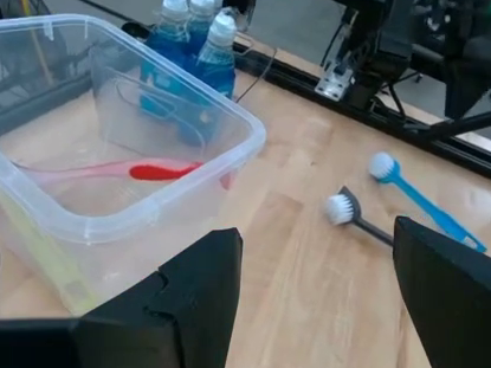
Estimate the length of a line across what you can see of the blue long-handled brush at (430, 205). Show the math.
True span ≈ 19.6 cm
Opposite edges: (372, 158), (485, 249)
Span in pixels = √((485 − 372)² + (249 − 158)²) = 145 px
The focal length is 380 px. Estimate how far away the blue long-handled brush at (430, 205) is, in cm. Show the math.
Distance = focal length × true span ÷ span in pixels = 380 × 19.6 ÷ 145 = 51.4 cm
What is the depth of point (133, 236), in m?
0.215
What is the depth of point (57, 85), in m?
0.417
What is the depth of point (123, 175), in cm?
43.5
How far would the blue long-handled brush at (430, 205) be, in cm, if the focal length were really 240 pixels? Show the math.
Distance = focal length × true span ÷ span in pixels = 240 × 19.6 ÷ 145 = 32.4 cm
